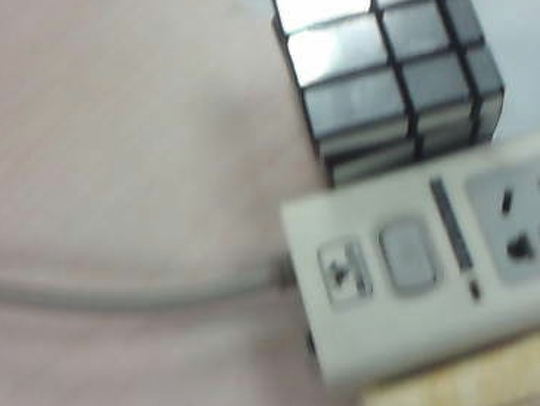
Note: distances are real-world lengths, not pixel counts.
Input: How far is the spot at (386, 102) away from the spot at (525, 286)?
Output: 6.5 cm
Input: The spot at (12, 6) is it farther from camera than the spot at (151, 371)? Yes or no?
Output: yes
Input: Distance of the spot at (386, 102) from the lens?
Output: 18.4 cm
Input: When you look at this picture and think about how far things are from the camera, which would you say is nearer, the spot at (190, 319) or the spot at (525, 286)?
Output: the spot at (525, 286)
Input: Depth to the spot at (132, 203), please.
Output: 25.0 cm
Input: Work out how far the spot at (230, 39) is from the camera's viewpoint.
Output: 26.9 cm
